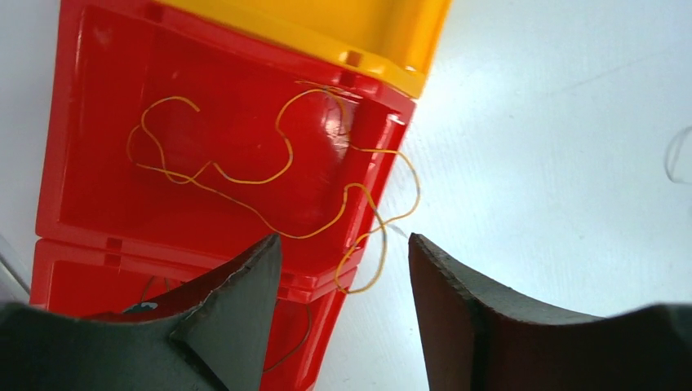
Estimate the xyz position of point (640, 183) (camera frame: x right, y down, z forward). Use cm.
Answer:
(26.1, -1.4, 31.5)

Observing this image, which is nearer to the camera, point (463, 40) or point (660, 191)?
point (463, 40)

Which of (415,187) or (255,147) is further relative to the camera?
(415,187)

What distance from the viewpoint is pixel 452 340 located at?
0.088 meters

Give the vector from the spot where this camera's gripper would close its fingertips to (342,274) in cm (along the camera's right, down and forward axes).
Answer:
(-0.4, 3.1, 8.5)

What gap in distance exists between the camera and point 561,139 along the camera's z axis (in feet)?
0.946

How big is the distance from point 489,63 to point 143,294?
1.020ft

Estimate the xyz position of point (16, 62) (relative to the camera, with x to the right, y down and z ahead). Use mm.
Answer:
(-201, -82, 210)

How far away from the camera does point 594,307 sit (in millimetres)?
351

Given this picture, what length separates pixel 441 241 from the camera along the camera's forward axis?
30.0 centimetres

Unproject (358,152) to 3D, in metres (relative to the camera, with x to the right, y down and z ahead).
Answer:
(0.005, -0.031, 0.242)

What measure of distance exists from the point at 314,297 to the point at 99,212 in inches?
5.10

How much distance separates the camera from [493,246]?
310mm

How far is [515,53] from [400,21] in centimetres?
10.0

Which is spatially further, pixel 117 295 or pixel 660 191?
pixel 660 191

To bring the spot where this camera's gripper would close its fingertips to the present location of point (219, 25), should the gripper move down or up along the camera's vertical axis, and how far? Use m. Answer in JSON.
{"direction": "up", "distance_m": 0.096}

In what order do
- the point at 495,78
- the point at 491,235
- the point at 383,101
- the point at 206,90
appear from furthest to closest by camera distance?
the point at 491,235, the point at 495,78, the point at 206,90, the point at 383,101

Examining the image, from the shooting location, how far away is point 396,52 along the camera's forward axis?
0.218 m

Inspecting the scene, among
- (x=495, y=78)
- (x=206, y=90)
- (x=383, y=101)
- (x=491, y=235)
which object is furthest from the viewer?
(x=491, y=235)

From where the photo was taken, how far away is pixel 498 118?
0.900ft

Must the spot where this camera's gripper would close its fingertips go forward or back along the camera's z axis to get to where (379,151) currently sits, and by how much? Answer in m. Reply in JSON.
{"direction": "forward", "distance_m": 0.077}

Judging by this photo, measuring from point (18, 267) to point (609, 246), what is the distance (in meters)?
0.486

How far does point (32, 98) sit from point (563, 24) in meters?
0.365

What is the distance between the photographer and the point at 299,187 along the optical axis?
261 mm

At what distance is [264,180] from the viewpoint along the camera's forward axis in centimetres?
25.5

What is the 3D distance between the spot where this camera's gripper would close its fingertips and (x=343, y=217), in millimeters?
90

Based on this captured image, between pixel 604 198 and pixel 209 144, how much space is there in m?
0.333
